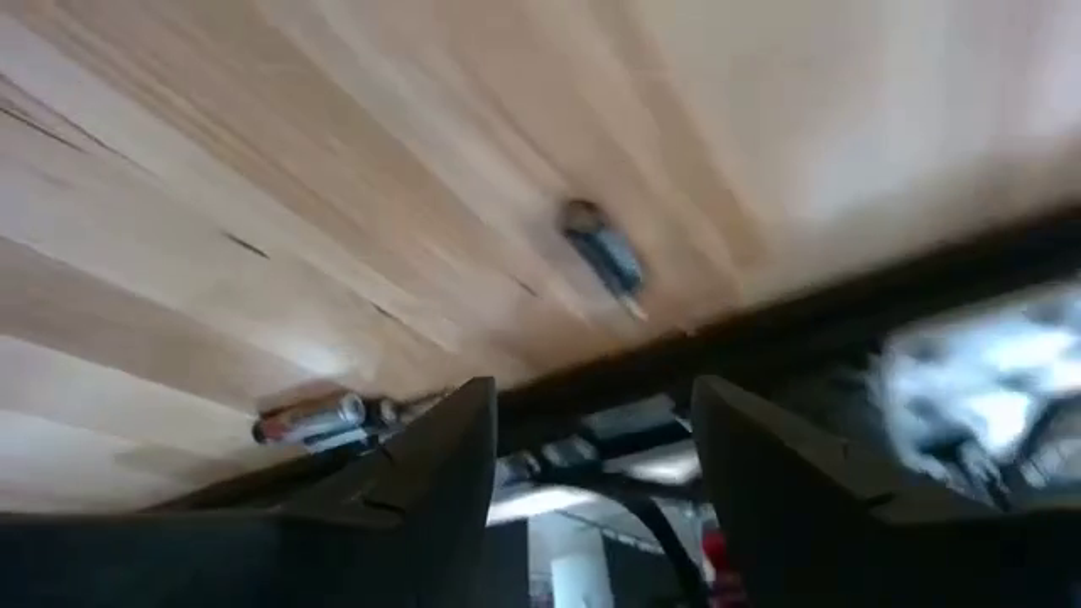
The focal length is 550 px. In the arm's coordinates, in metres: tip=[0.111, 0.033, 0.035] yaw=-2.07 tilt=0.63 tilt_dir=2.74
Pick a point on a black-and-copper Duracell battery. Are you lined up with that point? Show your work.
Black-and-copper Duracell battery: pixel (602, 245)
Going straight down, the gripper lands at: (578, 212)
Offset right in the picture ≈ 0.007 m
Offset up in the picture ≈ -0.010 m
Picture right, in the arm's axes = (cos(yaw), sin(yaw)) = (cos(-2.07), sin(-2.07)) = (-0.479, -0.878)
Picture up, in the arm's axes = (-sin(yaw), cos(yaw)) = (0.878, -0.479)
Move = offset right * picture right + offset up * picture up = 0.007 * (-0.479, -0.878) + (-0.010) * (0.878, -0.479) = (-0.012, -0.001) m
Goal = tip + move = (0.111, 0.033) + (-0.012, -0.001) = (0.099, 0.032) m
Length of the move = sqrt((-0.012)^2 + (-0.001)^2) = 0.012 m
Lined up (within 0.02 m)? 0.012 < 0.02, so yes
